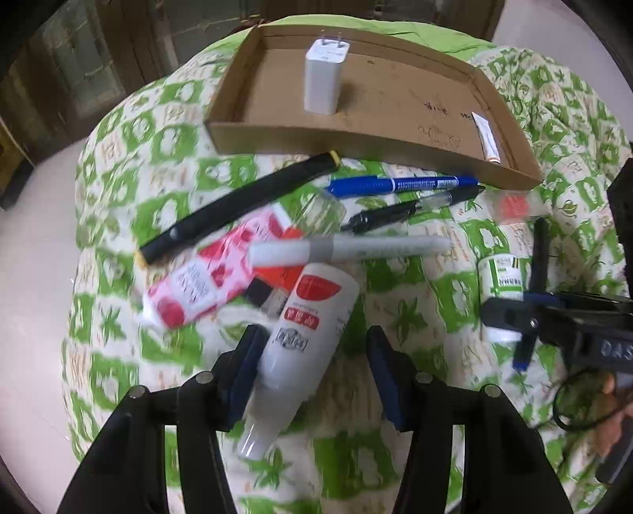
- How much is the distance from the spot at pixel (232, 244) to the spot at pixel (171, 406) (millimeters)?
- approx. 86 millimeters
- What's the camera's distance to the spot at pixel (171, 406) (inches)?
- approx. 2.5 inches
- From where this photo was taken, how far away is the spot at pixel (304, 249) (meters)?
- approx. 0.119 meters
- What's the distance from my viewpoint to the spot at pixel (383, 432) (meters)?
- approx. 0.105 meters
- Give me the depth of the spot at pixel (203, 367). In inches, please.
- approx. 4.3 inches
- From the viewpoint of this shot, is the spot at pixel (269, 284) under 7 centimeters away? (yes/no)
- no
